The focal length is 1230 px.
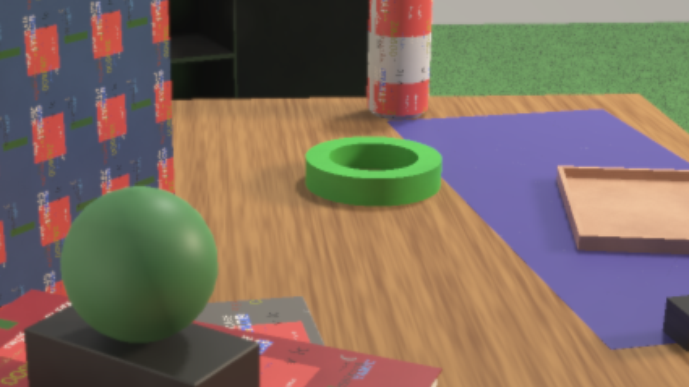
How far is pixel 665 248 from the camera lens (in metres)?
0.91

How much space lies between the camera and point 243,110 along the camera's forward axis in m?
1.26

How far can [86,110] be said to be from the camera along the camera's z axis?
72.2 cm

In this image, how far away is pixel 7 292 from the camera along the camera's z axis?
698mm

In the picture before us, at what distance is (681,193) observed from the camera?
1.03 meters

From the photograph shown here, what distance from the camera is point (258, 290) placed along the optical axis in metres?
0.84

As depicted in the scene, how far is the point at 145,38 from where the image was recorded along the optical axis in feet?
2.47
